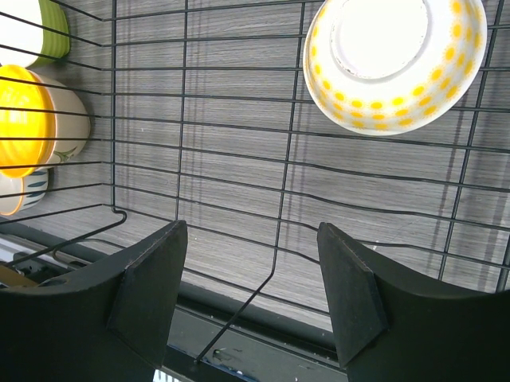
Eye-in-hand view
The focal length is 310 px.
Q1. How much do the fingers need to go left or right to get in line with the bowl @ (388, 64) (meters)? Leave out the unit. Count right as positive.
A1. 0.080

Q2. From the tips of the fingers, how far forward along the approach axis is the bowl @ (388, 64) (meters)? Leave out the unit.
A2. 0.093

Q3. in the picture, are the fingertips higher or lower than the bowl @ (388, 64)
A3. lower

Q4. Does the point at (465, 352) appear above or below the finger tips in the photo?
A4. below

